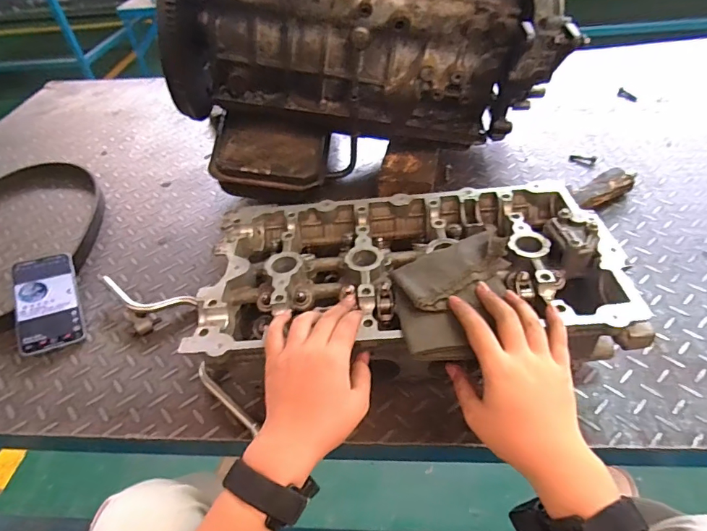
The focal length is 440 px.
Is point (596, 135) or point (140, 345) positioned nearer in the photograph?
point (140, 345)

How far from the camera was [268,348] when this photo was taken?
409mm

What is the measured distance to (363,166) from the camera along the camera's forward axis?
852 millimetres

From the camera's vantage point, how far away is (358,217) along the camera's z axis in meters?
0.564

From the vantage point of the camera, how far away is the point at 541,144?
84.3 centimetres

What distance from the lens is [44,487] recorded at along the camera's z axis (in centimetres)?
107.7

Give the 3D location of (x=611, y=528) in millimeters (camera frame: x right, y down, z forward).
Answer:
(171, 174, 293)

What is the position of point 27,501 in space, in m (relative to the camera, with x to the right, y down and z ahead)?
(-0.777, 0.563, 1.053)

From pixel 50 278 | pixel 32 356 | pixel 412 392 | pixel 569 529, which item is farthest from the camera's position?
pixel 50 278

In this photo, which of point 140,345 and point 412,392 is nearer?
point 412,392

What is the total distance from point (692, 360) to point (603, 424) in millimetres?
144

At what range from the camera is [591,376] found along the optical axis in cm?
51.4

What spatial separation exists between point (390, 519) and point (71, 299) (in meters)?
0.862

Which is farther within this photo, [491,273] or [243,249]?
[243,249]

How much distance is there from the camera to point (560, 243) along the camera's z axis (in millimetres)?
473

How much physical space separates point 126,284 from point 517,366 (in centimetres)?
57.1

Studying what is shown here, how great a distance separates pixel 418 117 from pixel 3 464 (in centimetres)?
131.0

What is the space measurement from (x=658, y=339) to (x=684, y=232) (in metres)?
0.215

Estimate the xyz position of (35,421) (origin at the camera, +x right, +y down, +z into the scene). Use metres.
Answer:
(-0.370, 0.181, 0.514)

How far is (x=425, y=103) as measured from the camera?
71.7 centimetres

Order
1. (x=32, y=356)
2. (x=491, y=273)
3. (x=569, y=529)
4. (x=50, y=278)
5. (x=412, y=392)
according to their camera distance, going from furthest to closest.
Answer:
(x=50, y=278), (x=32, y=356), (x=412, y=392), (x=491, y=273), (x=569, y=529)

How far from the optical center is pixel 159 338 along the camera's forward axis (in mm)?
599

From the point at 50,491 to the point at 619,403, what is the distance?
4.118 feet
